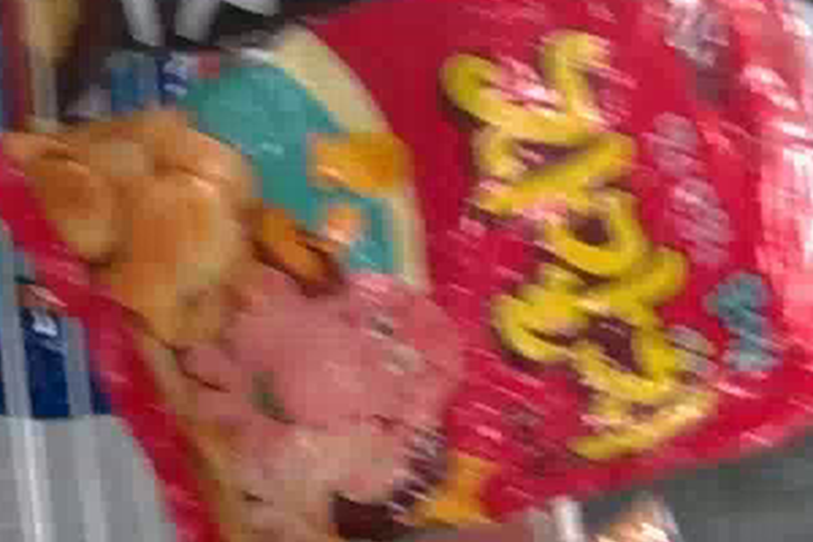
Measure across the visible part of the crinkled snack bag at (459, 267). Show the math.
Real size: about 15.9 cm
Edge pixels: (354, 5), (553, 498)
Apparent size = sqrt((553 - 354)^2 + (498 - 5)^2) = 532 px
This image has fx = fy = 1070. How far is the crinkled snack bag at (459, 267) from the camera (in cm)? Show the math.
Depth = focal length * real size / apparent size = 1070 * 15.9 / 532 = 32.0 cm
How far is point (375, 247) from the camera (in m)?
0.304
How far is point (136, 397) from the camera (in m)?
0.340
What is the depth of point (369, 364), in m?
0.311
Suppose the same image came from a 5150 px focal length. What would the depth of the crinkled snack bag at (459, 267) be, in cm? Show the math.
Depth = focal length * real size / apparent size = 5150 * 15.9 / 532 = 153.9 cm
